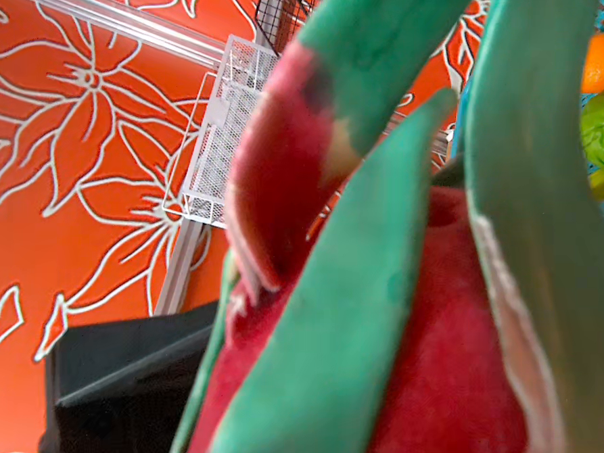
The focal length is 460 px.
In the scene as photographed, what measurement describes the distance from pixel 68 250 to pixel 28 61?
0.986 ft

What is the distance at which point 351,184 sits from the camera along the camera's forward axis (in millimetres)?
67

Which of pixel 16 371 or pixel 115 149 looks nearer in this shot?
pixel 16 371

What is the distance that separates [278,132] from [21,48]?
0.916 metres

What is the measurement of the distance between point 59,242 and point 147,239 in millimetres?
119

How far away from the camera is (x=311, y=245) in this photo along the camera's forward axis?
7.5 cm

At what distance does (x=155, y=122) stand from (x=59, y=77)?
15.6 centimetres

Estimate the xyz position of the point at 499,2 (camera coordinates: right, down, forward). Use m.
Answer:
(0.027, -0.029, 0.058)

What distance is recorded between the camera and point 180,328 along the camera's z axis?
0.129 meters

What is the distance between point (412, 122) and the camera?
6.6cm

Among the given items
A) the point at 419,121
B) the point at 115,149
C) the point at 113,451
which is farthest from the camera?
the point at 115,149

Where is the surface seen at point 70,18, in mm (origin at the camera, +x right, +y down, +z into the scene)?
(-379, -330, 860)

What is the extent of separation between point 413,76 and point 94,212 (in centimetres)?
79.8

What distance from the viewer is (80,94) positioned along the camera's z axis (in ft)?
2.738

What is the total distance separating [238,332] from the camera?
0.238 feet

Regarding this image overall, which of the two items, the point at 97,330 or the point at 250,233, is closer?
the point at 250,233

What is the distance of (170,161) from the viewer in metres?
0.834

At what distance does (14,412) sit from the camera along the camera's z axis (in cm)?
72.0

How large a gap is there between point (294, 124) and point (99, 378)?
0.101 m

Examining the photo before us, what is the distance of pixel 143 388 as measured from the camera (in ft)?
0.478

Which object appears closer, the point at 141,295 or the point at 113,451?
the point at 113,451

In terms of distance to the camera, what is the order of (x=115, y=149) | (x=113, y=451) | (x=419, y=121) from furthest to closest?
(x=115, y=149) → (x=113, y=451) → (x=419, y=121)

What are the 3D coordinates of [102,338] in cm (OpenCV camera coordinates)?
(-5.4, 3.0, 14.2)
